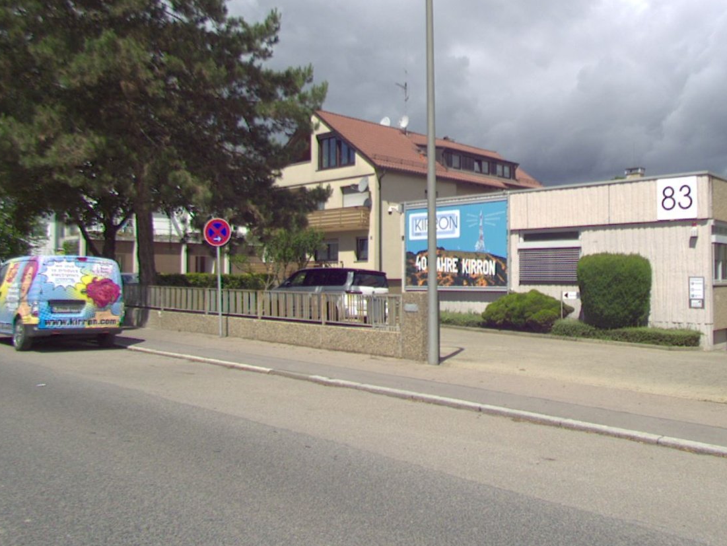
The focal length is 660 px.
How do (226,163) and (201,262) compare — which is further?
(201,262)

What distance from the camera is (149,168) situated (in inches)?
692

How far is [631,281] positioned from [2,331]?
1540 cm

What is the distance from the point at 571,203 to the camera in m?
21.0

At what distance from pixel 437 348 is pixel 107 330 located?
23.3ft

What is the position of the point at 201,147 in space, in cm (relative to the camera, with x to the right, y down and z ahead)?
(-495, -382, 2131)

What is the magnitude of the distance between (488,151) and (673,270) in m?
29.8

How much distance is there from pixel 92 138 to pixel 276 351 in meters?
7.73

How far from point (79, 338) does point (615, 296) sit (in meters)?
13.6

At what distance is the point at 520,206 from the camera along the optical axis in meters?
22.5

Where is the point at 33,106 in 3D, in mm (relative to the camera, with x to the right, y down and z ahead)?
(-7715, -3874, 16822)

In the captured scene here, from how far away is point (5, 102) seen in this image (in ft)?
61.3

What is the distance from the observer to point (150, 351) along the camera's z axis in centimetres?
1361

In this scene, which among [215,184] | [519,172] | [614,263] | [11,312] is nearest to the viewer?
[11,312]

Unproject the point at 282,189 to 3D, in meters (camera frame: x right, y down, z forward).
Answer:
(-2.38, -2.48, 20.58)

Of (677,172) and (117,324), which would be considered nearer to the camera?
(117,324)

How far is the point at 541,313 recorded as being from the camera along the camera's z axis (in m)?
20.3

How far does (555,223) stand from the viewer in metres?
21.5

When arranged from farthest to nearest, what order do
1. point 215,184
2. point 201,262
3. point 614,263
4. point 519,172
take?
1. point 201,262
2. point 519,172
3. point 215,184
4. point 614,263

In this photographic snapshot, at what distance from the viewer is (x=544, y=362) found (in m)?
11.4

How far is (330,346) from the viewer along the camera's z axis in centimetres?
1273

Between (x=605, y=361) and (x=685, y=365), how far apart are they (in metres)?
1.45

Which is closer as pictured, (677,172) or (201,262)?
(677,172)
